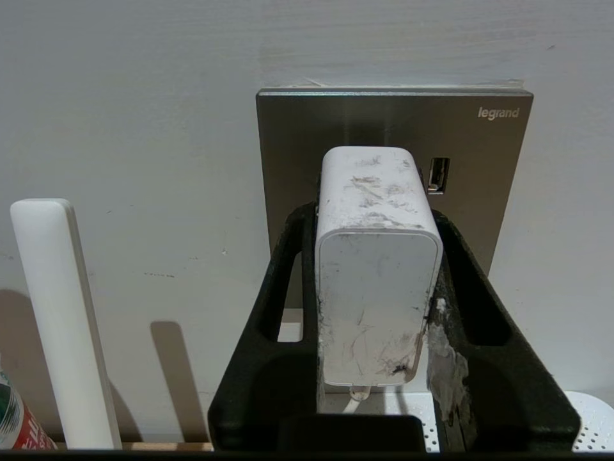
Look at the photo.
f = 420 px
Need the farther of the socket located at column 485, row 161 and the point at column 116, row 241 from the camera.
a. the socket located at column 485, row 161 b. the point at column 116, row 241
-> b. the point at column 116, row 241
